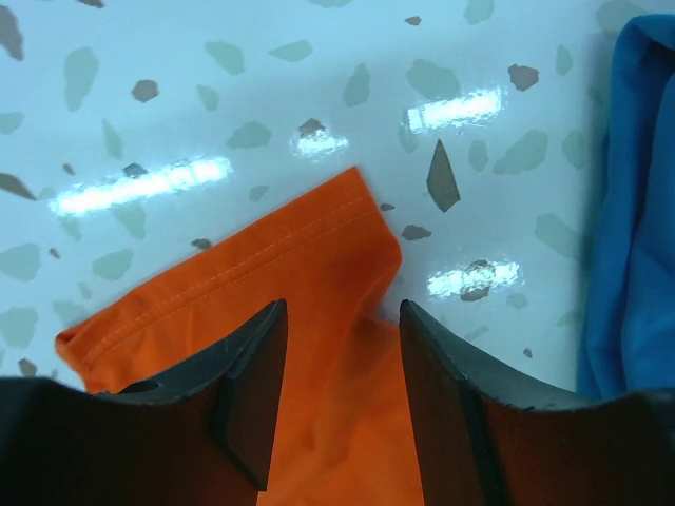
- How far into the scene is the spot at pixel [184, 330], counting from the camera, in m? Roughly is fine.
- Roughly 0.18 meters.
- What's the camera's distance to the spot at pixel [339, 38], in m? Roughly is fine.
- That's 0.15 meters.
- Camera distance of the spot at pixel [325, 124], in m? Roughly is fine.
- It's about 0.16 meters away.
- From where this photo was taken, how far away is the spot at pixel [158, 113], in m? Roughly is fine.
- Roughly 0.16 meters.
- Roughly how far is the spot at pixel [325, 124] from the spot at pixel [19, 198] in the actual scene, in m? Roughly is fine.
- 0.13 meters or so.
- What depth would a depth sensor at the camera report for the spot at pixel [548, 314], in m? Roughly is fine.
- Its depth is about 0.18 meters.
